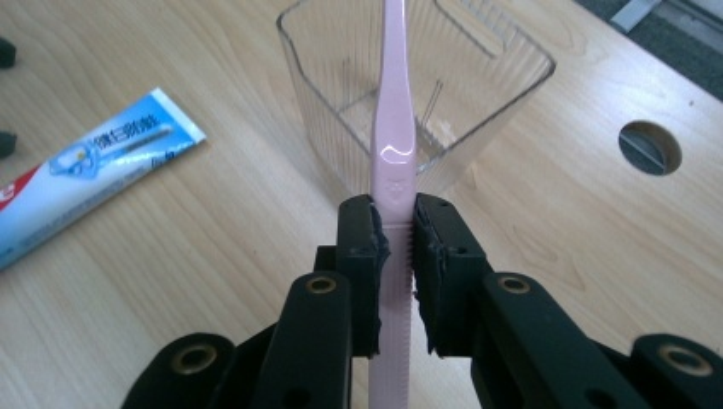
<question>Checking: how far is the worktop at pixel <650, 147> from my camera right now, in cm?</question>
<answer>31.0</answer>
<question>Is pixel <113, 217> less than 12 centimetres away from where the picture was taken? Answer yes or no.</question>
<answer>no</answer>
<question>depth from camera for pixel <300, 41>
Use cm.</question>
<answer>20.6</answer>
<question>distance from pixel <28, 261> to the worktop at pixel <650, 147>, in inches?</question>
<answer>18.7</answer>
